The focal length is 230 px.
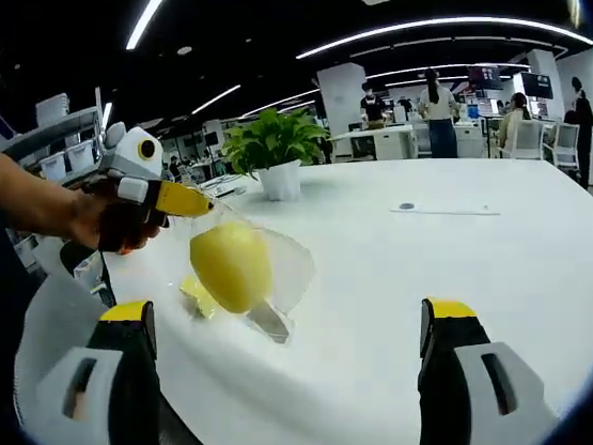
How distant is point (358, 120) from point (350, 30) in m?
2.367

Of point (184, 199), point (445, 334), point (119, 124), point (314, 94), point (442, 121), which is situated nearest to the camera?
point (445, 334)

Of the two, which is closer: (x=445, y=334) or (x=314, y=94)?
(x=445, y=334)

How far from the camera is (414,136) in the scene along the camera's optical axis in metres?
2.790

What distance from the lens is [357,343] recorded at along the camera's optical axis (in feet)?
0.751

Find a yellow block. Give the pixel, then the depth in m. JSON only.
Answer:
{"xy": [230, 264], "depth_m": 0.145}

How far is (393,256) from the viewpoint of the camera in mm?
370

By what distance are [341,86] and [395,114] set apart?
1.529 metres

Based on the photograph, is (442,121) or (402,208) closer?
(402,208)

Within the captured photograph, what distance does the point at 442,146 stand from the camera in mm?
2153

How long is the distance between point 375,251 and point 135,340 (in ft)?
1.294

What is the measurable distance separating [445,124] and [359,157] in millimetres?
1913

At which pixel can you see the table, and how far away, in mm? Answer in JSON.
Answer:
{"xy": [457, 273], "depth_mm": 274}

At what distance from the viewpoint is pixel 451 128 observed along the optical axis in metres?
2.017

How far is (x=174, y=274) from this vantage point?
464 millimetres

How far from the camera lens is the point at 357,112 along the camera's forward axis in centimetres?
485.0

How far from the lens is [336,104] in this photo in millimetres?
5009

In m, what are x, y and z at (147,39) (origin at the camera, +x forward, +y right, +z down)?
(1.667, -1.903, -2.313)

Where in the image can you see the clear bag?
[265, 284]

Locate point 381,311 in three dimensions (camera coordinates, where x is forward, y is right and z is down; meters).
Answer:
(0.265, 0.112, 0.118)
